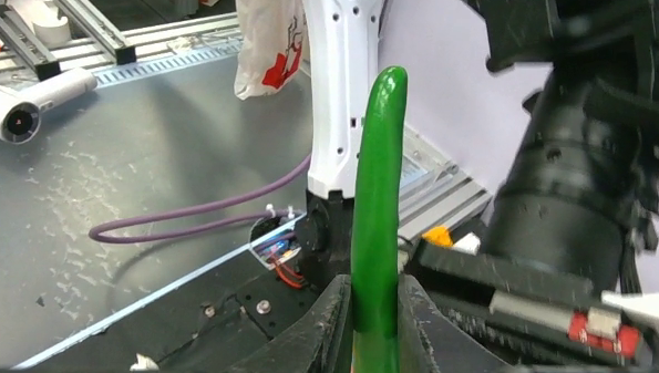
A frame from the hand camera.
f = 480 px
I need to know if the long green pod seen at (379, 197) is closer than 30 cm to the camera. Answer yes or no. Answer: Yes.
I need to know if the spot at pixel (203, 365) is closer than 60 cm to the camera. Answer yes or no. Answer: Yes.
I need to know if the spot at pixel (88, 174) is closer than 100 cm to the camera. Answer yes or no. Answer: Yes.
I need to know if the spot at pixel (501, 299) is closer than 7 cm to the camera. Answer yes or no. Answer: No.
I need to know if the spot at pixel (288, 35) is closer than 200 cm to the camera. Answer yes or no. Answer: Yes.
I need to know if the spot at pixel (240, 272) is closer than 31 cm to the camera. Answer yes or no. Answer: No.
